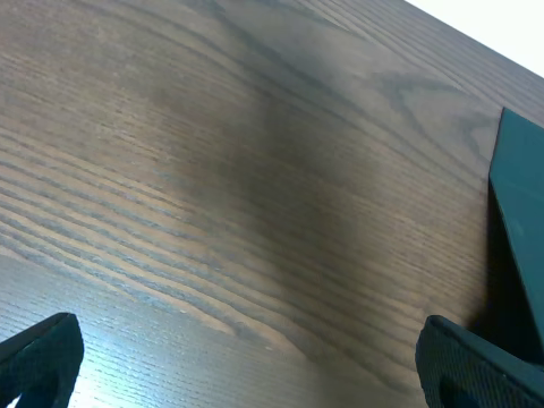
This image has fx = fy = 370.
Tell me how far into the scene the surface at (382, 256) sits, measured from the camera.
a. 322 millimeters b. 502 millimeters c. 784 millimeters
a. 322 millimeters
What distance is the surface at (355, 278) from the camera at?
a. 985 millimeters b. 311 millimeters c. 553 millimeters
b. 311 millimeters
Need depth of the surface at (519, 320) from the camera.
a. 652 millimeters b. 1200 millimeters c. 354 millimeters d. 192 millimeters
c. 354 millimeters
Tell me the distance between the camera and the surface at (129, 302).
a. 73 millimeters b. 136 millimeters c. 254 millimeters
c. 254 millimeters
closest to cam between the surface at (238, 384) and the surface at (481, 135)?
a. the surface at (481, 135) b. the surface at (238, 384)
b. the surface at (238, 384)
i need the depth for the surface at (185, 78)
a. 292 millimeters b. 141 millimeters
a. 292 millimeters
